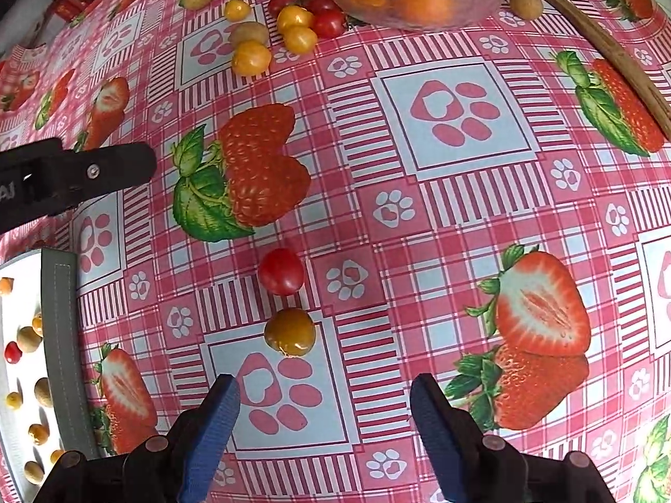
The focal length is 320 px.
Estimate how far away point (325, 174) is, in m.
0.151
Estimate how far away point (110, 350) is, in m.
0.184
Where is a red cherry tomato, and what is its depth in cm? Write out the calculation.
Position in the image: (281, 270)
Edges: (267, 253), (297, 293)
Size in the image = √((297 - 267)² + (293 - 253)²) = 50 px
Actual size ≈ 2.2 cm
Depth = focal length × actual size / size in the image = 320 × 2.2 / 50 = 14.1 cm
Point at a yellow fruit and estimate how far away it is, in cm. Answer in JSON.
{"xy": [291, 331], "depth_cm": 13.7}
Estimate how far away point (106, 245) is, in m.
0.186
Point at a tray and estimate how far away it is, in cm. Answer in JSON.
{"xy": [59, 350], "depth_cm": 17.3}
